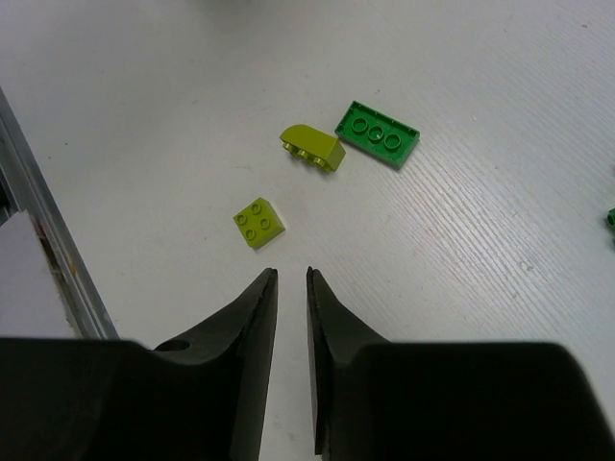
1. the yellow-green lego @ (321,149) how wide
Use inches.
Best guess: 1.0 inches.
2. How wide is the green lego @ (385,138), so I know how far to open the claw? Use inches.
Around 1.4 inches, I'd say.
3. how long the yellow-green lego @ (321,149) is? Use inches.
Around 2.1 inches, longest side.
